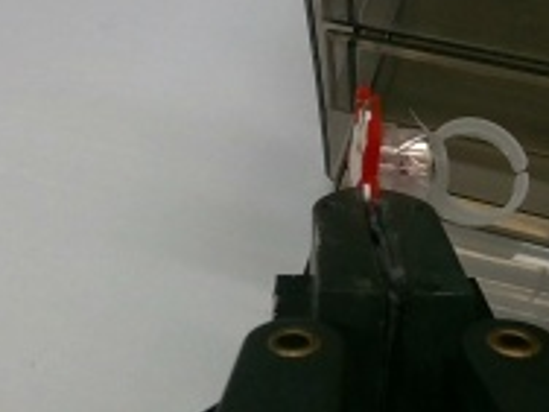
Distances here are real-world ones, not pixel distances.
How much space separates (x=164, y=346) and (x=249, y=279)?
32 mm

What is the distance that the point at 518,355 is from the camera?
2.67 inches

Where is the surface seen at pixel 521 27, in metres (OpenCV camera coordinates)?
(0.050, -0.036, 0.125)

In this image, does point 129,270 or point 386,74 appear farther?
point 129,270

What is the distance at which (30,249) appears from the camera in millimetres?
211

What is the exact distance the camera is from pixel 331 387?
0.208ft

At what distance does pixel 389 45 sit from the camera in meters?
0.143

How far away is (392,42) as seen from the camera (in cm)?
14.2

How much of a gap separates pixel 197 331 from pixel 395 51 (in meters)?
0.099

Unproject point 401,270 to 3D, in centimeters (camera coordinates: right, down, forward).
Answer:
(1.6, 0.8, 7.8)

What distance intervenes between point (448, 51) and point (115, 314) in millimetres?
124

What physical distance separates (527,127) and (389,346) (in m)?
0.093

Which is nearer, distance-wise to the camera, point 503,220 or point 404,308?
point 404,308

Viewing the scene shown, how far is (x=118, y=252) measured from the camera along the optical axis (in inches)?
8.10

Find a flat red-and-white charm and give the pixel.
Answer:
(363, 147)

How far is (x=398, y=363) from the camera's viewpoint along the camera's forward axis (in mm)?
76

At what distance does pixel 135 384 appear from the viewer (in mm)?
185

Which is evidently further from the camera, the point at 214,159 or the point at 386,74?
the point at 214,159
